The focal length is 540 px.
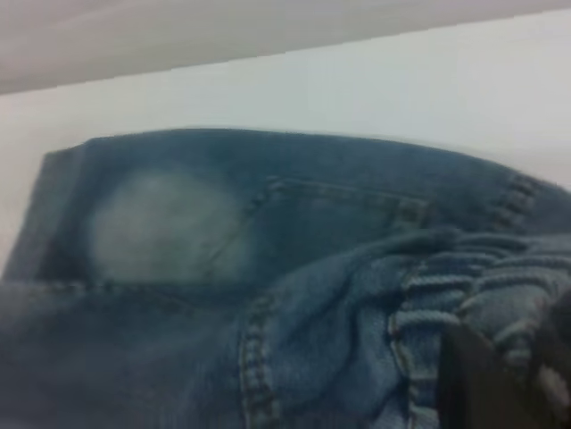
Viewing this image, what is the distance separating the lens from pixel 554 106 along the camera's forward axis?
306 millimetres

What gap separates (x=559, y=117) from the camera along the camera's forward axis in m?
0.302

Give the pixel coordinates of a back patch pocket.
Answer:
(330, 224)

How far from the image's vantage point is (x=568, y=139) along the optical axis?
29.5 centimetres

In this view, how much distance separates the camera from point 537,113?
30.9 centimetres
